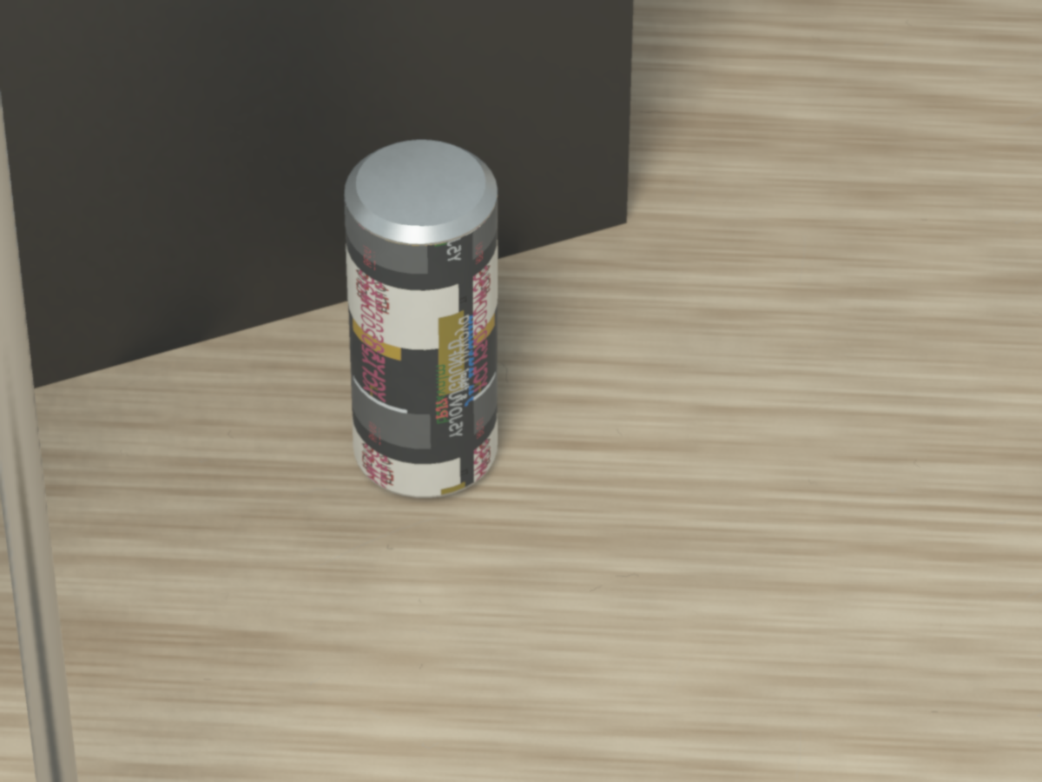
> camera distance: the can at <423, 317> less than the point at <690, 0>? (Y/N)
Y.
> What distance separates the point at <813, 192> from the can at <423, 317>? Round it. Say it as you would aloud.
Twenty-five centimetres.
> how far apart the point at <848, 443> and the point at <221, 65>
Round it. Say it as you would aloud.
Twenty-seven centimetres.
